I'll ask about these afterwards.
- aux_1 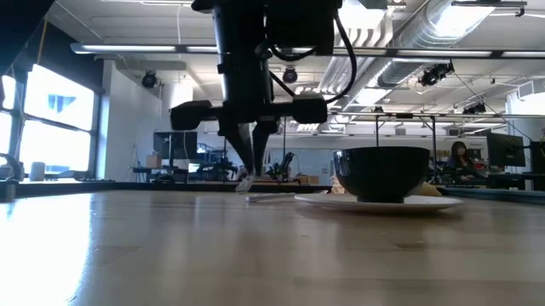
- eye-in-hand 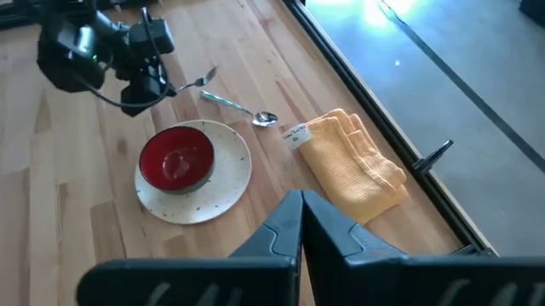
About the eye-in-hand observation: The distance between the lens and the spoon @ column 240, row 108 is 568 mm.
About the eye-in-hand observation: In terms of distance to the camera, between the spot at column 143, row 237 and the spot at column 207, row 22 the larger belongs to the spot at column 207, row 22.
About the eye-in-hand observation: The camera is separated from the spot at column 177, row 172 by 466 mm.
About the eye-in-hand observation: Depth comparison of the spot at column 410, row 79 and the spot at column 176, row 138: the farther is the spot at column 410, row 79.
